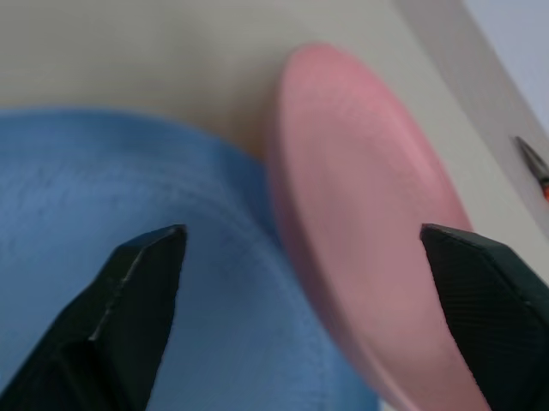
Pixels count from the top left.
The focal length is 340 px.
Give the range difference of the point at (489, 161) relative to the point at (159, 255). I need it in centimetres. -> 28.3 cm
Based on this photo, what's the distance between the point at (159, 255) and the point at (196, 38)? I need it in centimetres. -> 14.1 cm
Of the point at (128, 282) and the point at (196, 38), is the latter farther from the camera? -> Yep
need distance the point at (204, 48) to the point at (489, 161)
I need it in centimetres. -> 33.0 cm
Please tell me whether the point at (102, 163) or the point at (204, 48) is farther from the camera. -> The point at (204, 48)
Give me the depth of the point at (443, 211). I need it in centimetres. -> 25.2 cm
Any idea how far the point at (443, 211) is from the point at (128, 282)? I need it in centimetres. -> 24.3 cm
